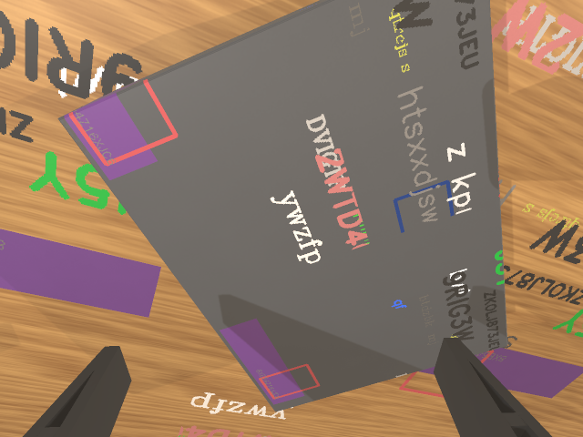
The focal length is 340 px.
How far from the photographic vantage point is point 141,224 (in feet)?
0.436

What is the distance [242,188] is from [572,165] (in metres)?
0.189

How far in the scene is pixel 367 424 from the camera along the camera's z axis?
0.317 metres

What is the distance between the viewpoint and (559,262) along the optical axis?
22.9 cm

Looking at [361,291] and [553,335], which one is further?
[553,335]

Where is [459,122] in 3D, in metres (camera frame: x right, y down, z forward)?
(0.060, -0.034, 0.121)

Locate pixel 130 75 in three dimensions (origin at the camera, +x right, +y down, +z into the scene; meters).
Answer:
(-0.072, -0.064, 0.152)

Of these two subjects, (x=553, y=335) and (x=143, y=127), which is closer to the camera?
(x=143, y=127)

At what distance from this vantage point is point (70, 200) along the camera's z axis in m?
0.181

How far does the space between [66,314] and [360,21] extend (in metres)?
0.240

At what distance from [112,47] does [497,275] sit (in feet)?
0.664

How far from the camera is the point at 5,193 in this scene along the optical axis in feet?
0.578

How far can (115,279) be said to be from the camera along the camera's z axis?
8.27 inches

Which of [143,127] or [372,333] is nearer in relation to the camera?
[143,127]

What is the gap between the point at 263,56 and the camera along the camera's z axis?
0.346 ft

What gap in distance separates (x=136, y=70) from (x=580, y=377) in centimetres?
41.6

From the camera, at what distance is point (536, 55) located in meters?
0.160
